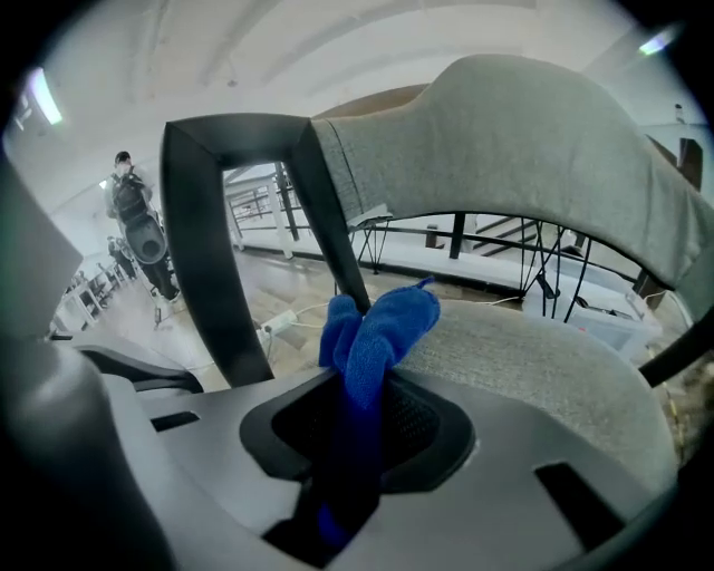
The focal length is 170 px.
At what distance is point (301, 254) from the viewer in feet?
4.78

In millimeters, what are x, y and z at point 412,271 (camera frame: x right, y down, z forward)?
(315, -76, 982)

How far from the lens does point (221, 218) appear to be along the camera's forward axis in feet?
0.26

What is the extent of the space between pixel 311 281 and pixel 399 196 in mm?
1011

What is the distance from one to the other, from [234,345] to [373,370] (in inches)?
3.84

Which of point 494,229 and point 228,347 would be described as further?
point 494,229

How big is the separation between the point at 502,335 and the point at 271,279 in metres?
1.38

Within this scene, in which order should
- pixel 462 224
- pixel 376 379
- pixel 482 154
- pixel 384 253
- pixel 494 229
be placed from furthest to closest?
pixel 494 229, pixel 384 253, pixel 462 224, pixel 482 154, pixel 376 379

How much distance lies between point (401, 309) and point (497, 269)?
40.47 inches

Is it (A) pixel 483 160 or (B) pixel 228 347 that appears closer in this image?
(B) pixel 228 347

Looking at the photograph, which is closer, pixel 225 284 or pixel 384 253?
pixel 225 284

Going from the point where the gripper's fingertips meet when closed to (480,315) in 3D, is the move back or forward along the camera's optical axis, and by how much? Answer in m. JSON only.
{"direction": "forward", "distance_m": 0.054}

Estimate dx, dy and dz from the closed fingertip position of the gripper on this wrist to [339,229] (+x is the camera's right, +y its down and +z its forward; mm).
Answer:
(-12, -107, 55)

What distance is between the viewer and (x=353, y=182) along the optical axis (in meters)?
0.15

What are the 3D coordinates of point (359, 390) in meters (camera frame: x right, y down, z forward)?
(0.000, 0.060, 0.085)

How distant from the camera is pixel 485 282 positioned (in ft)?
2.53

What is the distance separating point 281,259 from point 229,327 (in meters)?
1.60

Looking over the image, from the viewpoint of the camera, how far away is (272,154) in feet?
0.30

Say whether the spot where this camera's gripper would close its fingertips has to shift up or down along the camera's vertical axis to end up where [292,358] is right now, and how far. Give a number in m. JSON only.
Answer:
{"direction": "down", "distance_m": 0.245}

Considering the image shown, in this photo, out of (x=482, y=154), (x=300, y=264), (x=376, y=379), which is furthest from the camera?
(x=300, y=264)

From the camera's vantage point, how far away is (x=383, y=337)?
97mm

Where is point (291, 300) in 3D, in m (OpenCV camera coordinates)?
(-0.404, 0.098, 0.968)

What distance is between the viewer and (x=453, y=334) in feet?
0.47

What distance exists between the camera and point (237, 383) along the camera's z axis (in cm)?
10.6

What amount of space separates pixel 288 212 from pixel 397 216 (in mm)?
1541

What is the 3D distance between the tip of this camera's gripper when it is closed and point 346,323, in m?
0.03

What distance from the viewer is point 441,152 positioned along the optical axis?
6.33 inches
